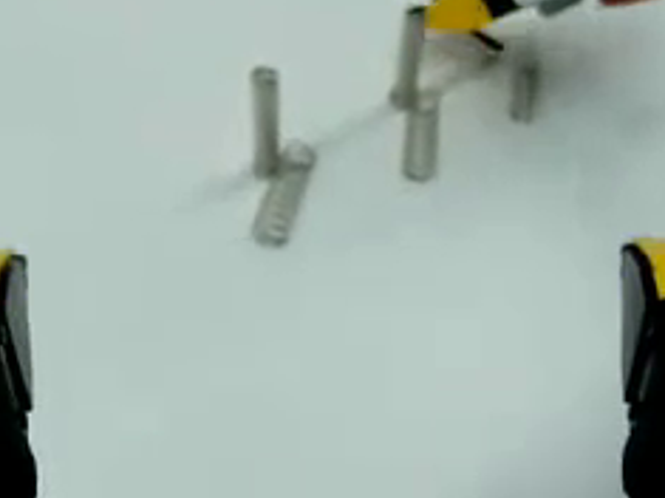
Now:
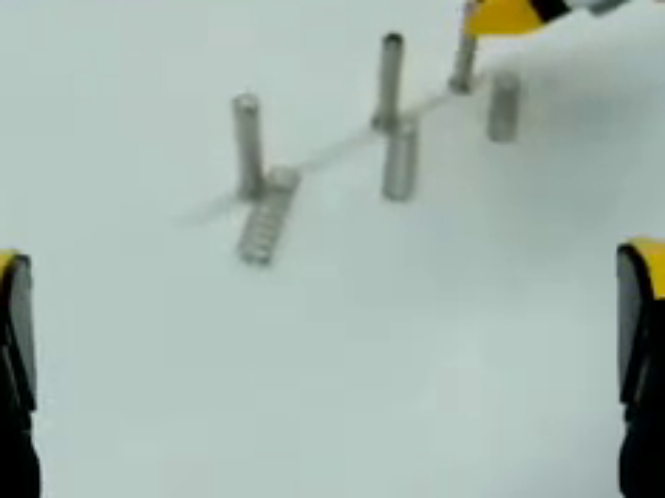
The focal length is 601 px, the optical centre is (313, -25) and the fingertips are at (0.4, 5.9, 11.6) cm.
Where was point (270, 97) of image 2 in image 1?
[288, 69]
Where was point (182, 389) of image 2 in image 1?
[191, 374]
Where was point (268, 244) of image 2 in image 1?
[283, 224]
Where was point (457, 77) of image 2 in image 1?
[479, 53]
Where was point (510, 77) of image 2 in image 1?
[531, 56]
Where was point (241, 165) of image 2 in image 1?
[258, 140]
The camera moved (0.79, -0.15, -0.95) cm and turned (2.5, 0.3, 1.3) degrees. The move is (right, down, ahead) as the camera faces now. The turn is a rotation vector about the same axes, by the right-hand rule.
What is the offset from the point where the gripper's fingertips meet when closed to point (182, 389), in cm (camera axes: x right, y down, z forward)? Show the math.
Match in image 1: (191, 374)
Lens distortion: too large to triangulate
Estimated depth ≈ 18.6 cm
Right of the camera ≈ -5.0 cm
Down from the camera ≈ 15.8 cm
From the fingertips = (right, down, depth) - fingertips = (-5.0, 15.8, 18.6) - (0.4, 5.9, 11.6) = (-5.4, 9.9, 7.0) cm
Between the fingers? no
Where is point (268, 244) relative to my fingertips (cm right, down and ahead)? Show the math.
Match in image 1: (283, 224)
Lens distortion: too large to triangulate
Estimated depth ≈ 25.1 cm
Right of the camera ≈ -2.0 cm
Down from the camera ≈ 12.1 cm
From the fingertips = (right, down, depth) - fingertips = (-2.0, 12.1, 25.1) - (0.4, 5.9, 11.6) = (-2.4, 6.2, 13.5) cm
Between the fingers? no
